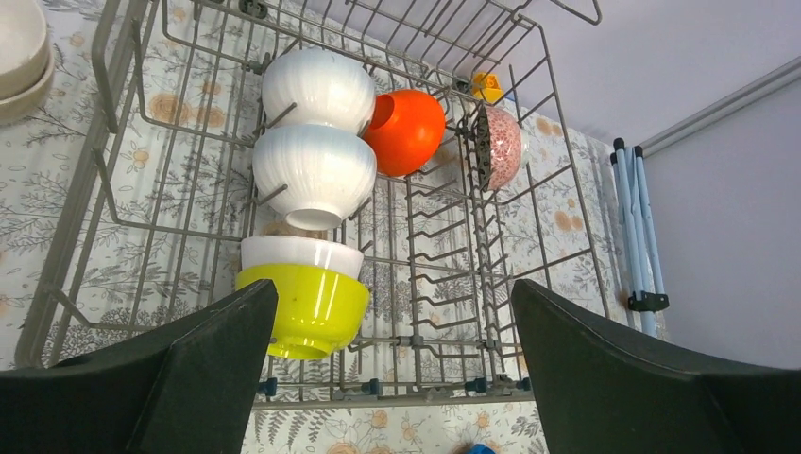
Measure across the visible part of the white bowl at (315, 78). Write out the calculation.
Physical size ≈ 10.9 cm
Edges: (263, 84), (375, 95)
Size in pixels = √((375 − 263)² + (95 − 84)²) = 113 px
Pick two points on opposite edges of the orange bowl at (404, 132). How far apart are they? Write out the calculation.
Physical size ≈ 10.4 cm
Edges: (389, 175), (419, 91)
Size in pixels = √((419 − 389)² + (175 − 91)²) = 89 px
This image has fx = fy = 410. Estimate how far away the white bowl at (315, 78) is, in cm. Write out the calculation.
Depth = focal length × physical size ÷ size in pixels = 410 × 10.9 ÷ 113 = 39.5 cm
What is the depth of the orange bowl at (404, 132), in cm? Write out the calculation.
Depth = focal length × physical size ÷ size in pixels = 410 × 10.4 ÷ 89 = 47.9 cm
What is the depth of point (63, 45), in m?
0.41
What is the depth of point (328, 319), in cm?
30.5
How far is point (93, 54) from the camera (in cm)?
22.4
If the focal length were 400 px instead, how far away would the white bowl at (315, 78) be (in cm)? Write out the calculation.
Depth = focal length × physical size ÷ size in pixels = 400 × 10.9 ÷ 113 = 38.6 cm
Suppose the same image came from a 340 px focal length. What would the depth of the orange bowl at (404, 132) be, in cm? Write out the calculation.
Depth = focal length × physical size ÷ size in pixels = 340 × 10.4 ÷ 89 = 39.7 cm
